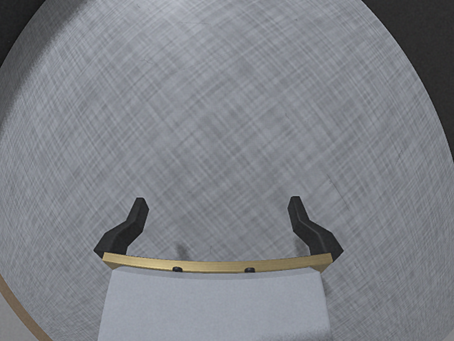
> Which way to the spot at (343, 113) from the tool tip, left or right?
right
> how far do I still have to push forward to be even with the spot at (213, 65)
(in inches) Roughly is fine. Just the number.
3
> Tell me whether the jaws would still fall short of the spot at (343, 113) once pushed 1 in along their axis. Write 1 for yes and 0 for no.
1
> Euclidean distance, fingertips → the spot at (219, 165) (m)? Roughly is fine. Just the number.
0.04
